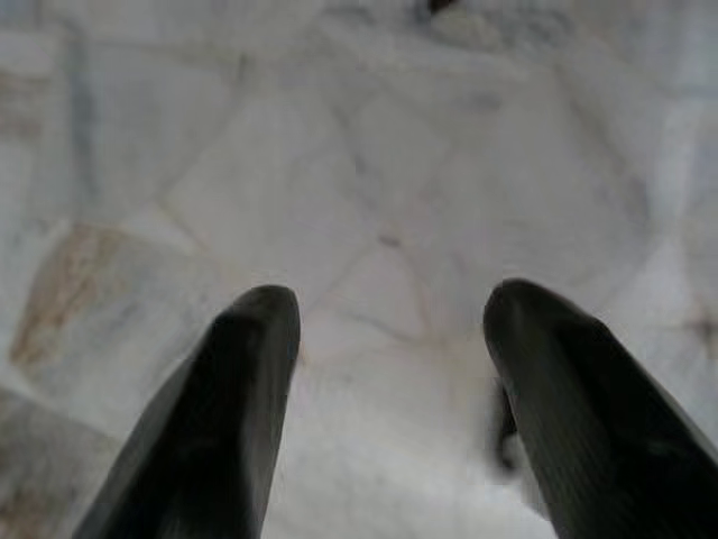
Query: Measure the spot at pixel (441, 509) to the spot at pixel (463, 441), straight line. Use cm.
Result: I'd say 11 centimetres.
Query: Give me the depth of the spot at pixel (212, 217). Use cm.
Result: Roughly 79 centimetres.
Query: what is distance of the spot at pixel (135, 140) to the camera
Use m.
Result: The spot at pixel (135, 140) sits about 0.83 metres away.
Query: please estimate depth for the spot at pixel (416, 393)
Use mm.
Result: The depth is 699 millimetres.
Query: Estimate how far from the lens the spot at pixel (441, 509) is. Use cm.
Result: 68 centimetres or so.
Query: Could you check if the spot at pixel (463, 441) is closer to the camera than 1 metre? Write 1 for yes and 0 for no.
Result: 1
